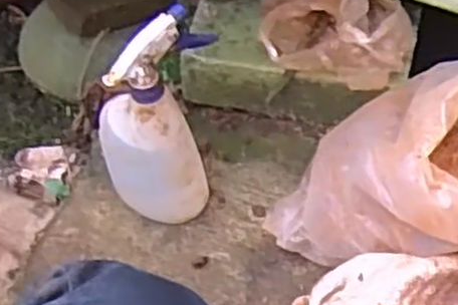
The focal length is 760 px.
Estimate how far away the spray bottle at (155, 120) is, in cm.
75.4
